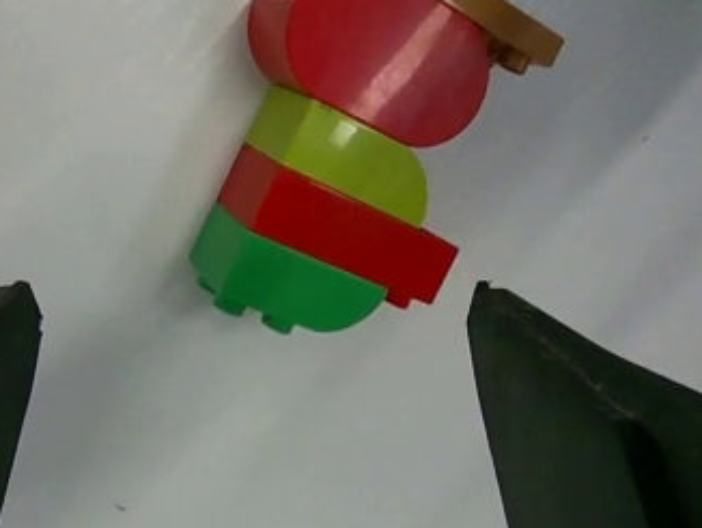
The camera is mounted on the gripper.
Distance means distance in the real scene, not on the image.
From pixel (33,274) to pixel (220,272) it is 0.053 m.
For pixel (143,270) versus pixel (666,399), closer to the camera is pixel (666,399).
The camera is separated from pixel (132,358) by 0.250 m.
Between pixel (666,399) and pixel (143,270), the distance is 0.175 m.
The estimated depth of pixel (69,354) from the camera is 0.242 m.
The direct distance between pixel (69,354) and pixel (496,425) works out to 0.147 m.
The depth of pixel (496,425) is 0.138 m.
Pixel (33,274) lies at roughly 0.230 m from the camera.
